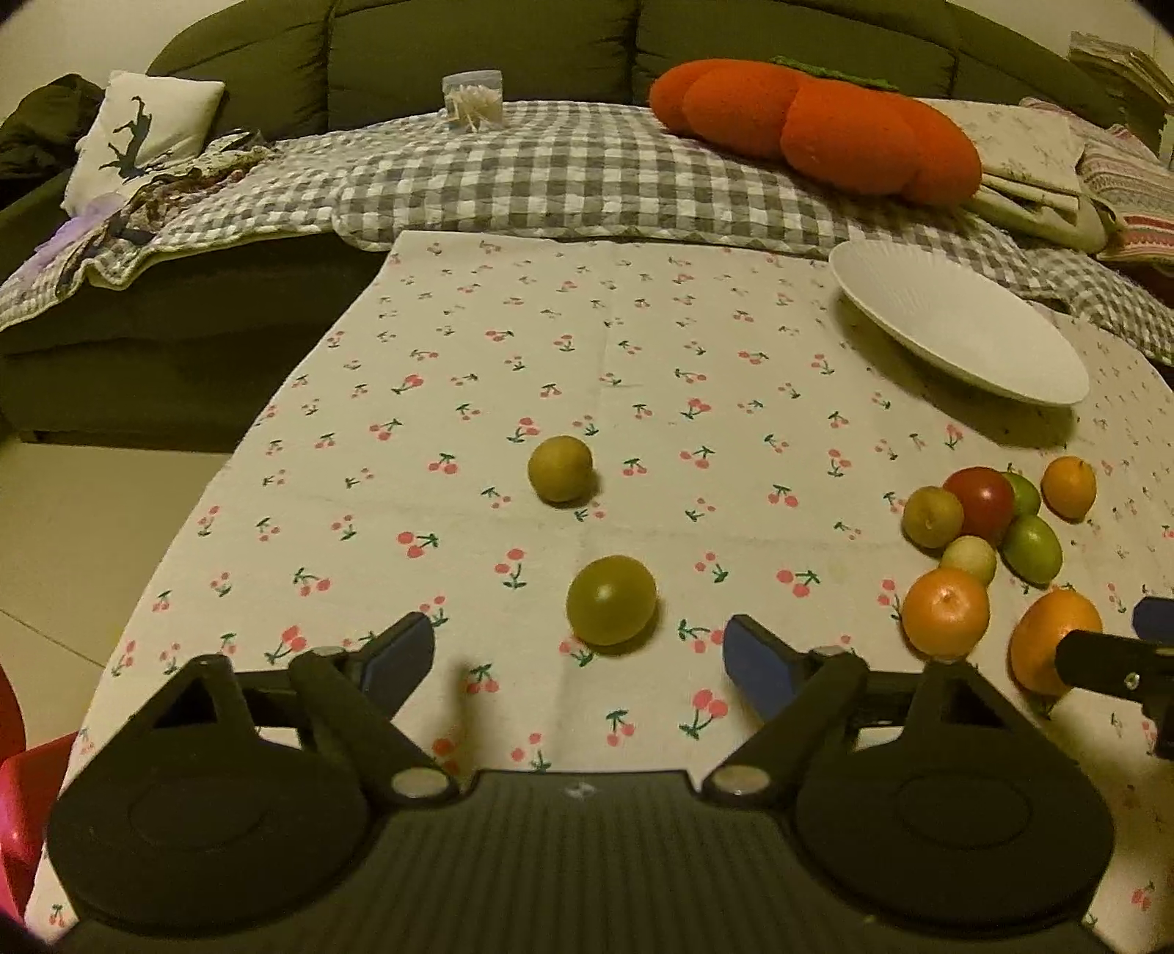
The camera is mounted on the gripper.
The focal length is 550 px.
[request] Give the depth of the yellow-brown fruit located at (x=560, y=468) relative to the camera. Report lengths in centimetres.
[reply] About 21.9 centimetres from the camera.
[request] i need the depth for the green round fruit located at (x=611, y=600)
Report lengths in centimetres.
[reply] Maybe 17.4 centimetres.
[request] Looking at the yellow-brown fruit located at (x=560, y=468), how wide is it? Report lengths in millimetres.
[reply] Approximately 27 millimetres.
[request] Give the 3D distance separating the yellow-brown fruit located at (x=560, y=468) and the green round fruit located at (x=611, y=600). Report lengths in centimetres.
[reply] I'd say 6.6 centimetres.
